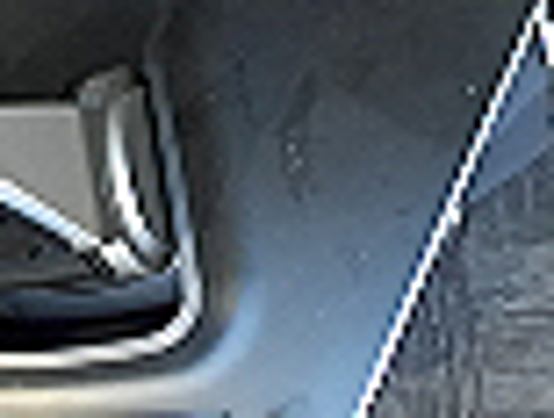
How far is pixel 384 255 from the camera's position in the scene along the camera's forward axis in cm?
39.1

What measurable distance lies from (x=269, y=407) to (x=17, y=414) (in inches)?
7.20

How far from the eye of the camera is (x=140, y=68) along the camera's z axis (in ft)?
1.47

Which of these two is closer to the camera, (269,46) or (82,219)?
(82,219)

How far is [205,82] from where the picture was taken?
1.365ft

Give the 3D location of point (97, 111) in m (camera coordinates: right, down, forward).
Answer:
(-0.098, -0.053, 0.331)

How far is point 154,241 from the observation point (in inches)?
14.29

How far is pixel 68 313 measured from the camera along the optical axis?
0.47m

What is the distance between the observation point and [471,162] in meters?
0.38

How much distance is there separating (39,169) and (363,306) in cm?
20.9

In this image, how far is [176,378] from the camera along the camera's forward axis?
0.42 m

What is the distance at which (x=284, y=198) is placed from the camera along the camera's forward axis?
0.40 metres

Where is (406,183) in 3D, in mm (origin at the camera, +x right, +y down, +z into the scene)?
(77, -16, 389)

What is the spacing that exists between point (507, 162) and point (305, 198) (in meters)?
0.14

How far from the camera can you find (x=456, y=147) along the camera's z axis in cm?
38.3

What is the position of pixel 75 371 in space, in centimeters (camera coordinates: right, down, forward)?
(-13.9, 11.2, 42.9)

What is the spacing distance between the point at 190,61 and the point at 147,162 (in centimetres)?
9.0

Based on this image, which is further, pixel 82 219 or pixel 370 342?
pixel 370 342

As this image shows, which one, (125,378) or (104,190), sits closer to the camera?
(104,190)

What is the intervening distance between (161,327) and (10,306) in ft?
0.52

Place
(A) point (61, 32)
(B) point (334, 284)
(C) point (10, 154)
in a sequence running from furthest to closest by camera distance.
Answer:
1. (A) point (61, 32)
2. (B) point (334, 284)
3. (C) point (10, 154)

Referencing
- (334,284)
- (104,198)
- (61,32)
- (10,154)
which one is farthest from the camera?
(61,32)

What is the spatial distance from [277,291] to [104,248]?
119 mm
